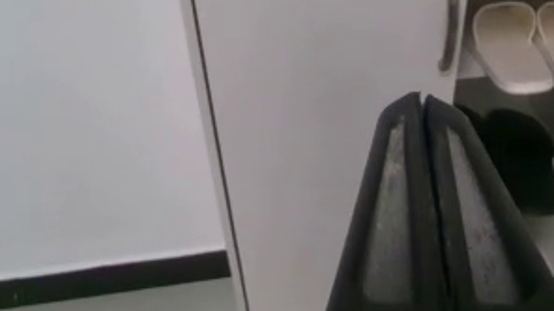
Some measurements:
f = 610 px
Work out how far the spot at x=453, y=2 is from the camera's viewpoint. about 0.506 m
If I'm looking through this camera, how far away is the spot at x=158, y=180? about 0.976 m
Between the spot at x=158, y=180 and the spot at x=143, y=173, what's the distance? about 0.026 m
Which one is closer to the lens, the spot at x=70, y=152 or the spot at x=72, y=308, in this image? the spot at x=70, y=152
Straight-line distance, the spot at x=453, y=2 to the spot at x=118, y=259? about 0.769 m
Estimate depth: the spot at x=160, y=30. about 0.810 m
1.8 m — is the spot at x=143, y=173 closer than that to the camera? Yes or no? yes
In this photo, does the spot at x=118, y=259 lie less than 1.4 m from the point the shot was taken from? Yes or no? yes
